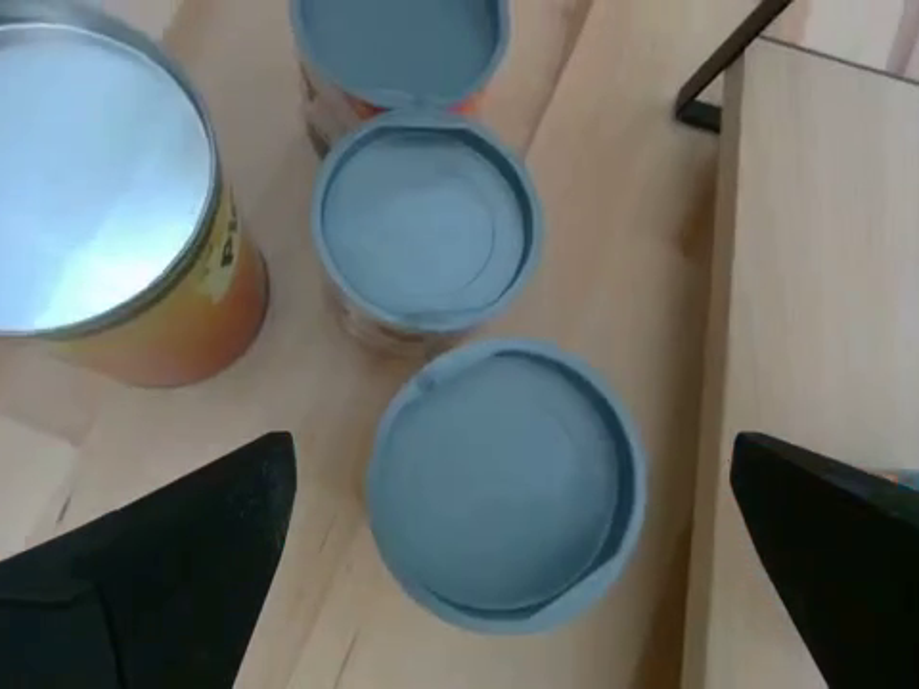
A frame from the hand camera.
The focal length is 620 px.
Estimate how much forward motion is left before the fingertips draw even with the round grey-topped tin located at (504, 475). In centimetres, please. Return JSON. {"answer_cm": 3.0}
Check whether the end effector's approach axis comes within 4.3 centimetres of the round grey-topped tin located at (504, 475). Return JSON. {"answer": true}
